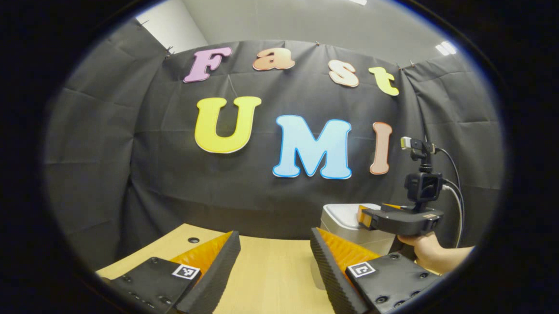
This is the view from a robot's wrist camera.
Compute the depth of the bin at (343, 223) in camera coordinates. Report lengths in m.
0.31 m
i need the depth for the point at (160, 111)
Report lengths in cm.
71 cm
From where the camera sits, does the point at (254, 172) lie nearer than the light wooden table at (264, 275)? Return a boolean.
false
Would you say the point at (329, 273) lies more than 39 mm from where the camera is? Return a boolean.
true
